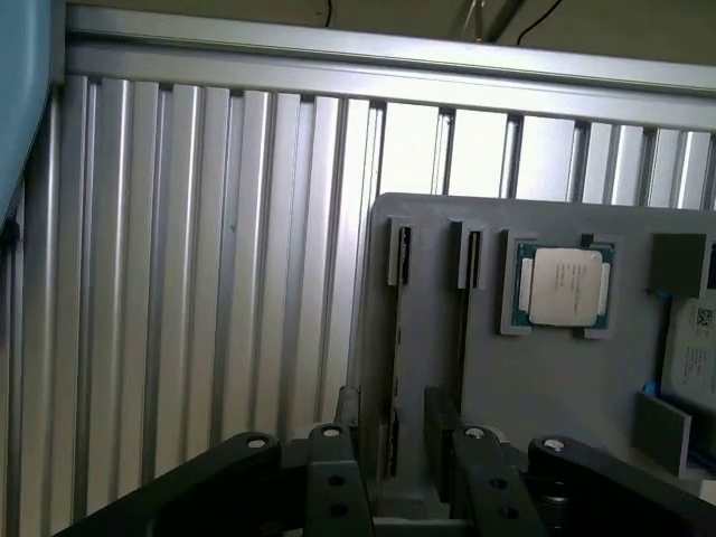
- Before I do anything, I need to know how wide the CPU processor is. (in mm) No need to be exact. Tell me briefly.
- Probably around 51 mm.
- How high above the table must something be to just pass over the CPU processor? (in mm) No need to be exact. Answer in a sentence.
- Its top is 21 mm up.
